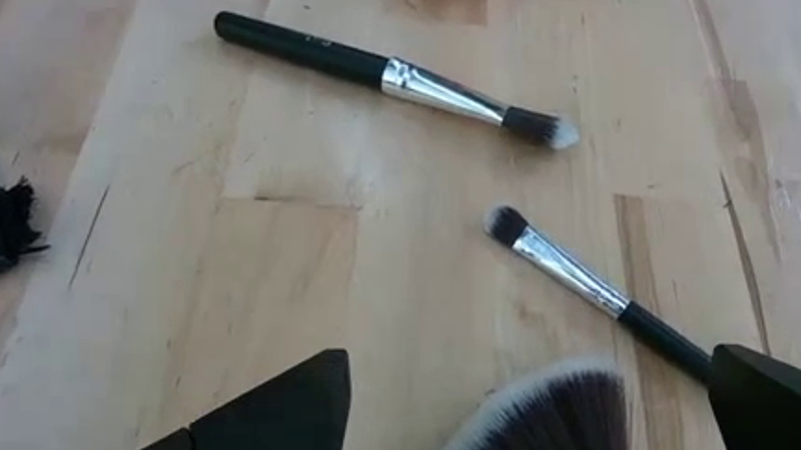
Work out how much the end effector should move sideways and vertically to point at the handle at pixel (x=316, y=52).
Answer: left 7.3 centimetres; up 5.5 centimetres
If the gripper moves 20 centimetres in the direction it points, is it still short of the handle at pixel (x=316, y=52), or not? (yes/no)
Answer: no
